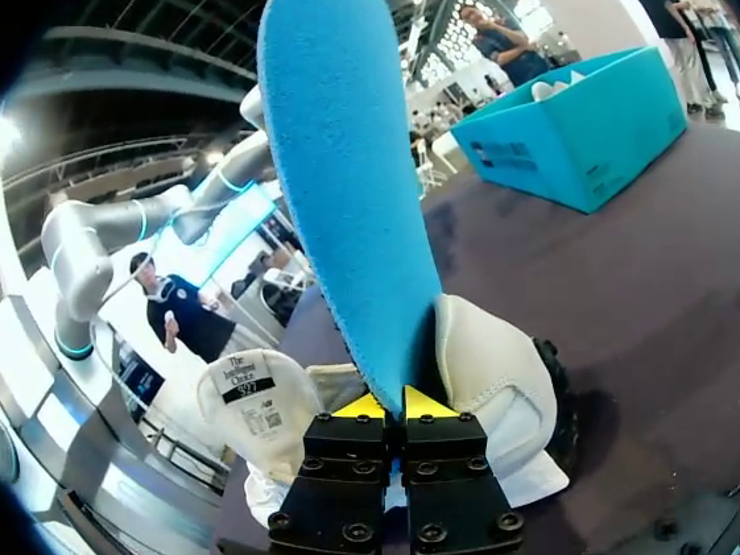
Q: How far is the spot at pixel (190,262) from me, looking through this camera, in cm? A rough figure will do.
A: That's 209 centimeters.
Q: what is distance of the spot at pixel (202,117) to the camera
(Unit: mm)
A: I'd say 4637 millimeters.
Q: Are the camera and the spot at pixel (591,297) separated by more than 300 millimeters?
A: no
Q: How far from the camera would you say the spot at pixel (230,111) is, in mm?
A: It's about 5037 millimeters away.
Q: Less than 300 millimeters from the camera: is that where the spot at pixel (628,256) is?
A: yes
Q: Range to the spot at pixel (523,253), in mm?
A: 280 millimeters, roughly.
